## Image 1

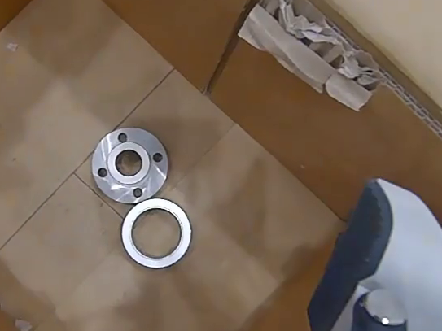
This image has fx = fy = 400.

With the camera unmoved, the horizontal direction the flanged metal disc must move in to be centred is right.
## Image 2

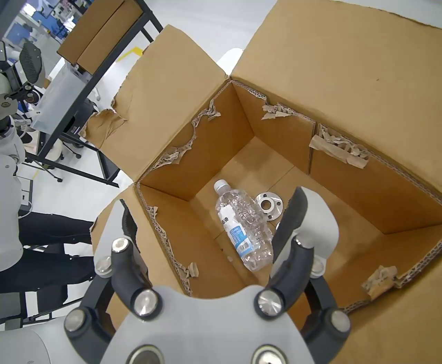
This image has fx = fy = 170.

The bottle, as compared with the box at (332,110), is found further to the left in the image.
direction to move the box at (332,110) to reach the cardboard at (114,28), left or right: left
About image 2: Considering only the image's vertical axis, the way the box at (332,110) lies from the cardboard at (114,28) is down.
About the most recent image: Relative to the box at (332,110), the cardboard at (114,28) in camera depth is farther.
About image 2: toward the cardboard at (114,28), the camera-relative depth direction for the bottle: farther
